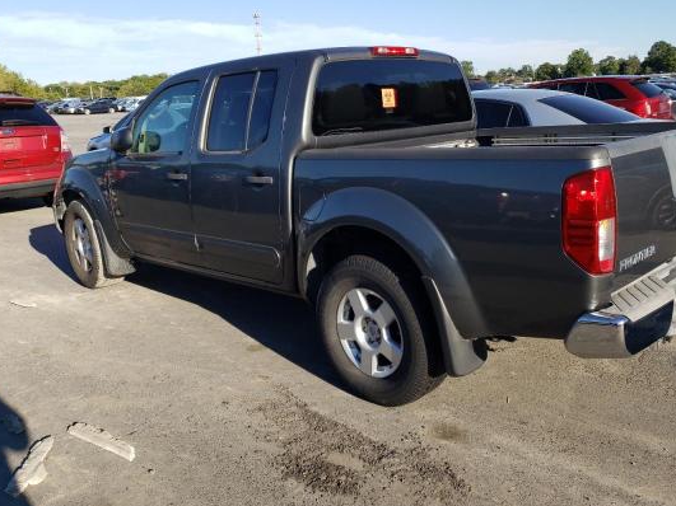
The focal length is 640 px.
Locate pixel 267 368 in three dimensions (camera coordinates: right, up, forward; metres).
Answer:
(-0.45, -0.75, 4.19)

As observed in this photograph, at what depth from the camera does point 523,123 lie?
6712 mm

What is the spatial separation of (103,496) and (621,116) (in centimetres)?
650

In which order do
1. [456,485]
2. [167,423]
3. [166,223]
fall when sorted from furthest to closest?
1. [166,223]
2. [167,423]
3. [456,485]

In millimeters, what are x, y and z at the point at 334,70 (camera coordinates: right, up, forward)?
(-23, 1134, 3960)

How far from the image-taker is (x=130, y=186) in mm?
5178

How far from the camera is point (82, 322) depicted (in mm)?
5245

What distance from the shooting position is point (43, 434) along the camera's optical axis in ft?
11.5

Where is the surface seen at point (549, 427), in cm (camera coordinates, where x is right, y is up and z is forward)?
(108, -89, 327)

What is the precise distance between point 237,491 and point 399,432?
2.87ft

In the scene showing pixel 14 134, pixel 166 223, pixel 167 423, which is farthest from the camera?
pixel 14 134

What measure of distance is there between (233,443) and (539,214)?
1.90 meters

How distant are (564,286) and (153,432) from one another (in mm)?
2245

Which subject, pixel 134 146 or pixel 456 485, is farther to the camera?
pixel 134 146

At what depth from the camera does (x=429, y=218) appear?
10.2 ft

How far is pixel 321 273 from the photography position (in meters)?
3.86

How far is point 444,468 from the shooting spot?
2.99m

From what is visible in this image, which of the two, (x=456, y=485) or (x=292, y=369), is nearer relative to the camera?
(x=456, y=485)

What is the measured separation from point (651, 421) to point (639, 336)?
763mm

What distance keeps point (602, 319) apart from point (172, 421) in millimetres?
2308

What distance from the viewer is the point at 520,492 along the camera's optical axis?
9.09ft

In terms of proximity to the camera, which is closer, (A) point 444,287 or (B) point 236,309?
(A) point 444,287

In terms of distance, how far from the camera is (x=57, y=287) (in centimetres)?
619
